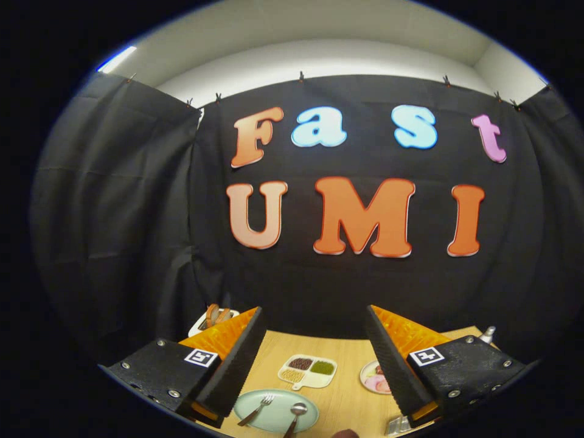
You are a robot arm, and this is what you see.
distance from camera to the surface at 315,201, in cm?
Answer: Depth: 74.6 centimeters.
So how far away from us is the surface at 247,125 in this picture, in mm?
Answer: Maybe 856 millimeters.
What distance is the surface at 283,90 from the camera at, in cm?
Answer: Close to 78.7 centimeters.
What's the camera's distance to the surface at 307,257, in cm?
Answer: Roughly 77.1 centimeters from the viewpoint.
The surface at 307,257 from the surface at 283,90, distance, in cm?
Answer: approx 90.5 centimeters
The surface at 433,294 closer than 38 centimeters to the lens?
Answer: nope
